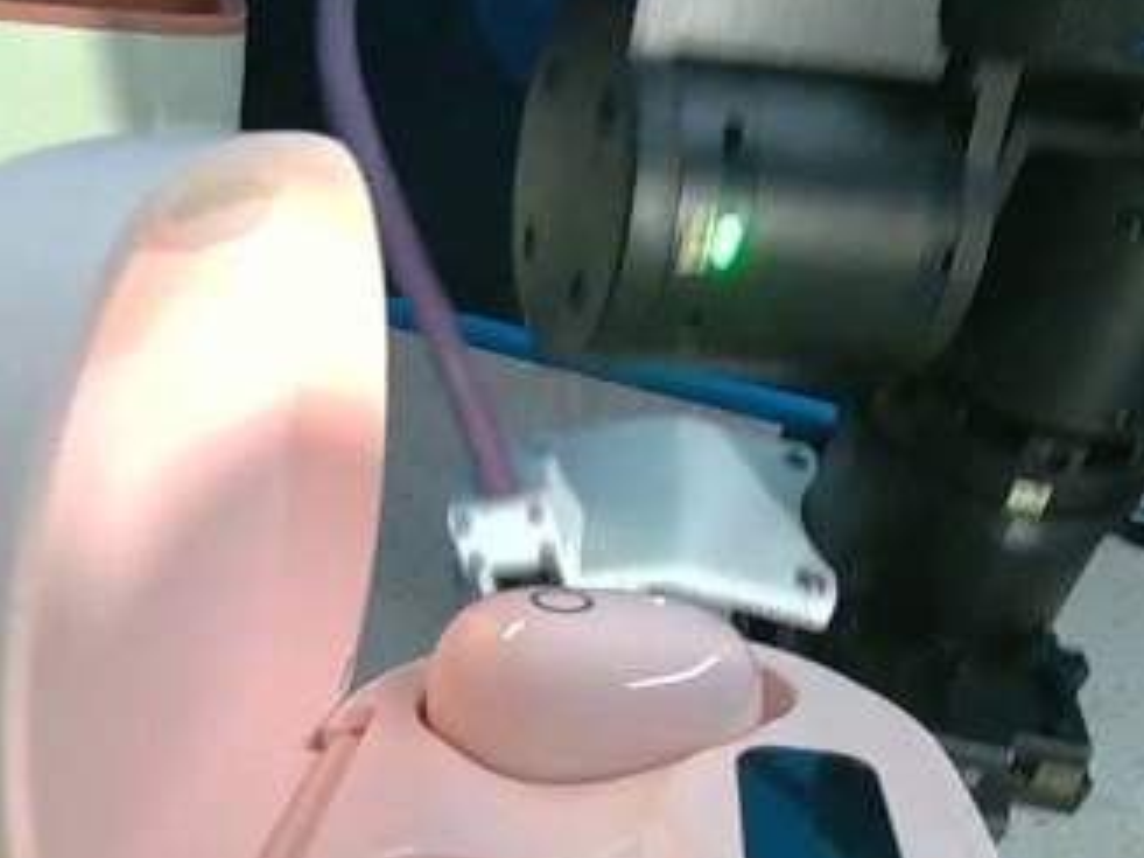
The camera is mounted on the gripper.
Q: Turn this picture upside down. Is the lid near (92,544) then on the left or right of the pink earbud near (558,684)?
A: right
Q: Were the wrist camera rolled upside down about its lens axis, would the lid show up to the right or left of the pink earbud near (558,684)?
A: right
